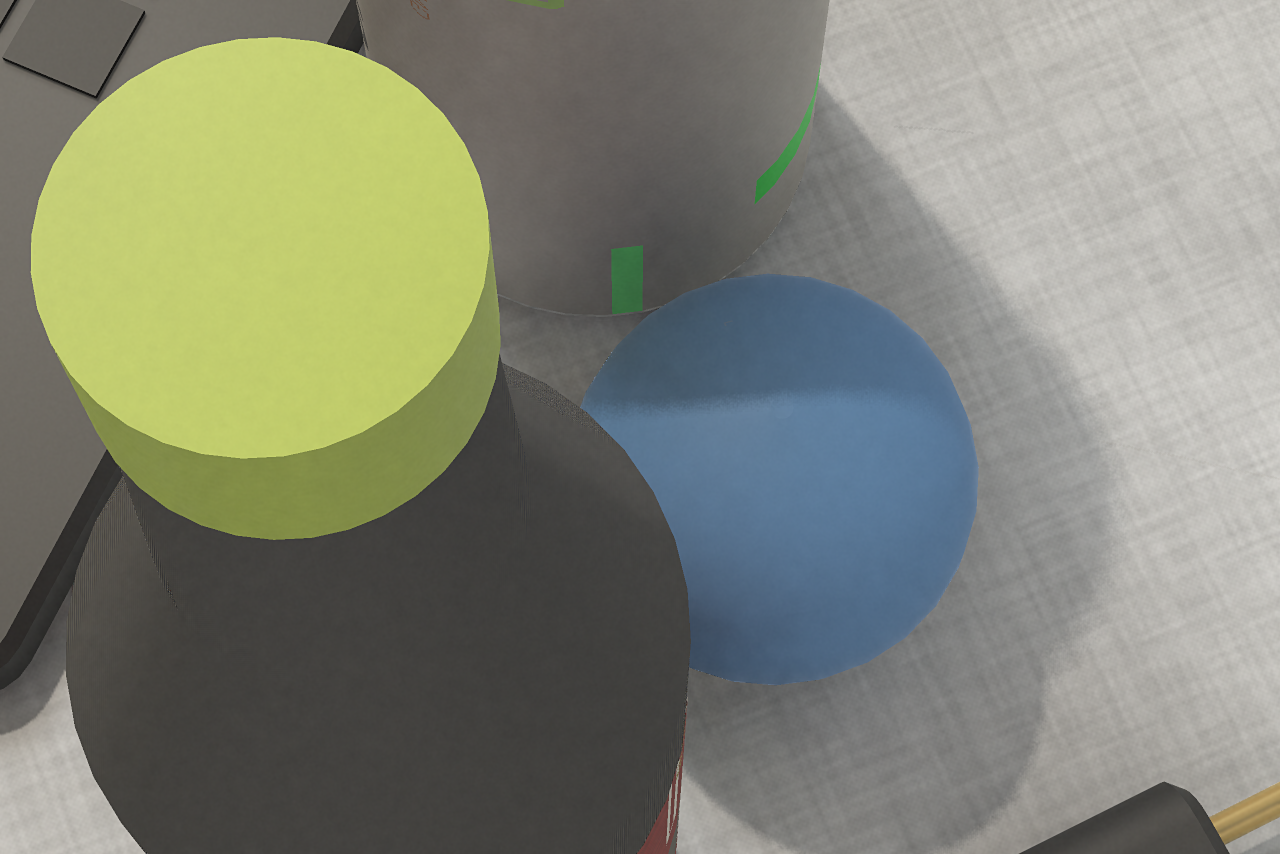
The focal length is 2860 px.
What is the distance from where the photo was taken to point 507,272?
1.380 feet

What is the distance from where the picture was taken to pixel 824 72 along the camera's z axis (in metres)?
0.45

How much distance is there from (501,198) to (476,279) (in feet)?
0.69

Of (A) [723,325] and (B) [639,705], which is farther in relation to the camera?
(A) [723,325]

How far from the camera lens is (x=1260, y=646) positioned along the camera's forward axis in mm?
417

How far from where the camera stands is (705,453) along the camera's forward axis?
0.37m

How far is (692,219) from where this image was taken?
0.40 metres

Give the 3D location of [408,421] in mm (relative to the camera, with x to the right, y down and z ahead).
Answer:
(-15, 0, 186)

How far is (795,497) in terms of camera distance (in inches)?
14.46

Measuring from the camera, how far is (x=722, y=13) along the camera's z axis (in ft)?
1.15

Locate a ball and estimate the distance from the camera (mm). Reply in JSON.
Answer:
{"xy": [794, 470], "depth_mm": 367}

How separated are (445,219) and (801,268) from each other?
0.25 metres

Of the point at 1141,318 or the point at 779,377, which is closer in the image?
the point at 779,377

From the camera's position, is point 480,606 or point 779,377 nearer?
point 480,606

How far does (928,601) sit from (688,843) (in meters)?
0.05

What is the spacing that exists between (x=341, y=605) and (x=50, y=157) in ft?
0.76

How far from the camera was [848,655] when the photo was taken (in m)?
0.38

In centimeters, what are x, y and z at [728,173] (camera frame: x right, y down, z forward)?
(1.2, -3.5, 39.6)
